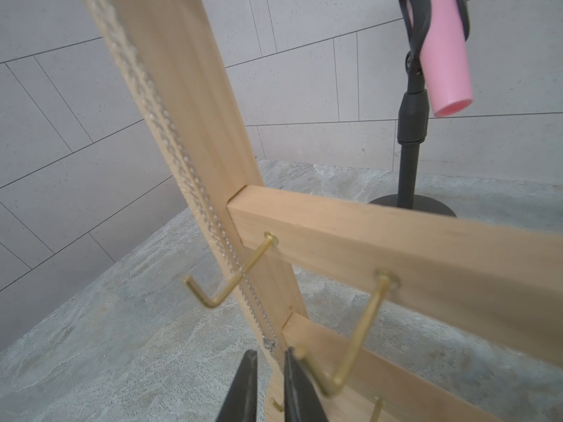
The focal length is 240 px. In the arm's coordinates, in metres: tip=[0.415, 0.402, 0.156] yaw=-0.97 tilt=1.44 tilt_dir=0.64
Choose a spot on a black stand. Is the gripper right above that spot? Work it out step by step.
Black stand: pixel (412, 115)
Spot straight below the gripper: (271, 358)
Error right in the picture ≈ 0.138 m
Error up in the picture ≈ 0.182 m
Picture right, in the arm's axes = (cos(yaw), sin(yaw)) = (cos(-0.97), sin(-0.97)) = (0.565, -0.825)
Picture up, in the arm's axes = (-sin(yaw), cos(yaw)) = (0.825, 0.565)
Move = error right * picture right + error up * picture up = 0.138 * (0.565, -0.825) + 0.182 * (0.825, 0.565) = (0.228, -0.011) m
New position = tip + move = (0.415, 0.402) + (0.228, -0.011) = (0.643, 0.391) m
Distance to move = sqrt(0.228^2 + (-0.011)^2) = 0.228 m
Lined up (within 0.02 m)? 0.228 >= 0.02, so no
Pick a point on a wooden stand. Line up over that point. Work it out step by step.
Wooden stand: pixel (549, 283)
Spot straight below the gripper: (271, 358)
Error right in the picture ≈ 0.064 m
Error up in the picture ≈ -0.021 m (as if seen from straight overhead; perspective puts the point's pixel above the landing spot)
Picture right, in the arm's axes = (cos(yaw), sin(yaw)) = (cos(-0.97), sin(-0.97)) = (0.565, -0.825)
Picture up, in the arm's axes = (-sin(yaw), cos(yaw)) = (0.825, 0.565)
Move = error right * picture right + error up * picture up = 0.064 * (0.565, -0.825) + (-0.021) * (0.825, 0.565) = (0.019, -0.065) m
New position = tip + move = (0.415, 0.402) + (0.019, -0.065) = (0.434, 0.337) m
Distance to move = sqrt(0.019^2 + (-0.065)^2) = 0.068 m
Lined up already (within 0.02 m)? 0.068 >= 0.02, so no
